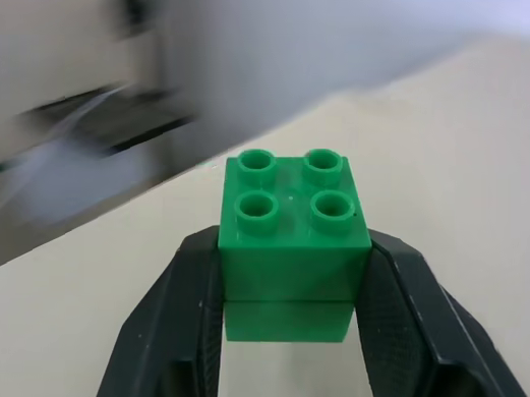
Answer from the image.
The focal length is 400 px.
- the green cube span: 5 cm
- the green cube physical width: 3 cm
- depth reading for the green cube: 8 cm
